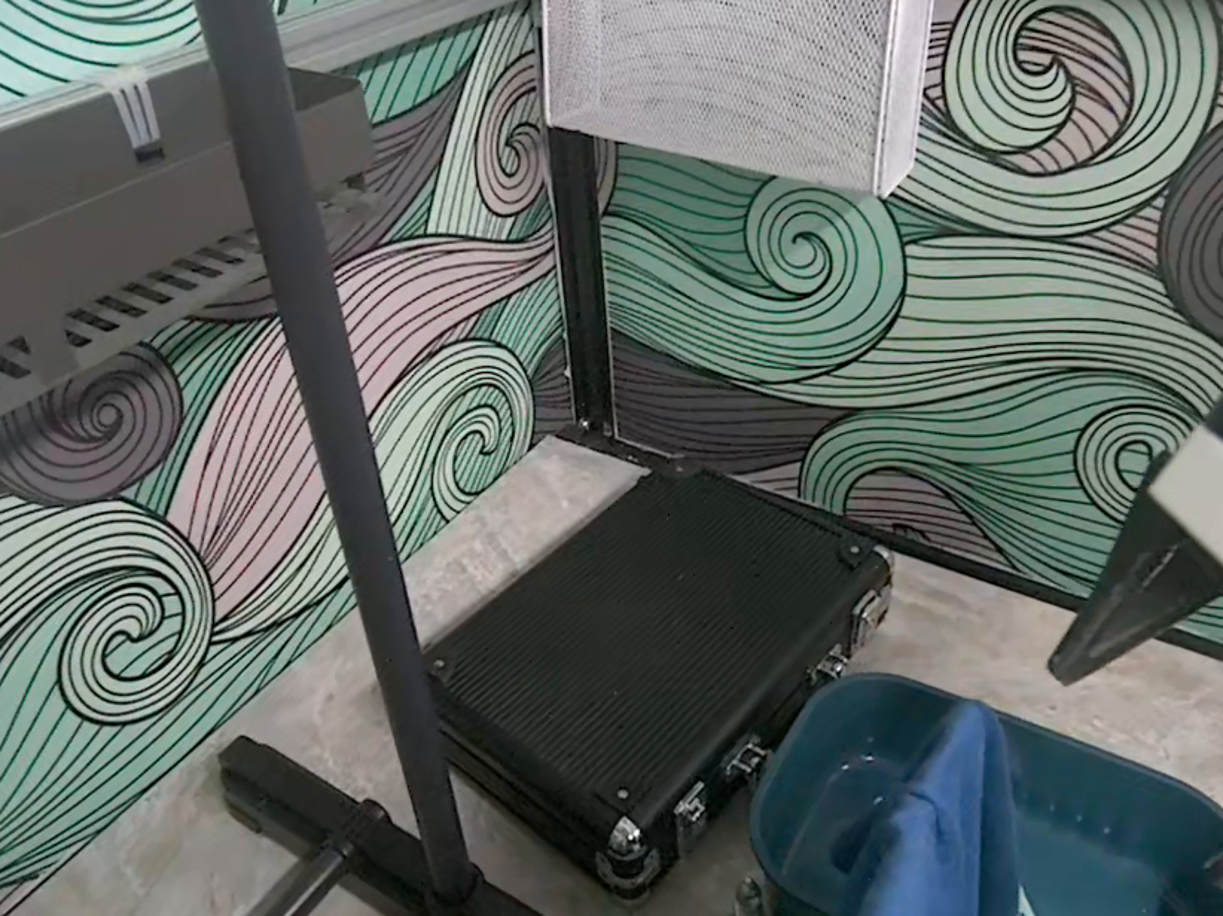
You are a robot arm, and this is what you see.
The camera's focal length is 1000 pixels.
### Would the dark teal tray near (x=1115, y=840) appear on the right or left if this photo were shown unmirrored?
right

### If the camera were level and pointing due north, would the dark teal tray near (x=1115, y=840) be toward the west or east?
east

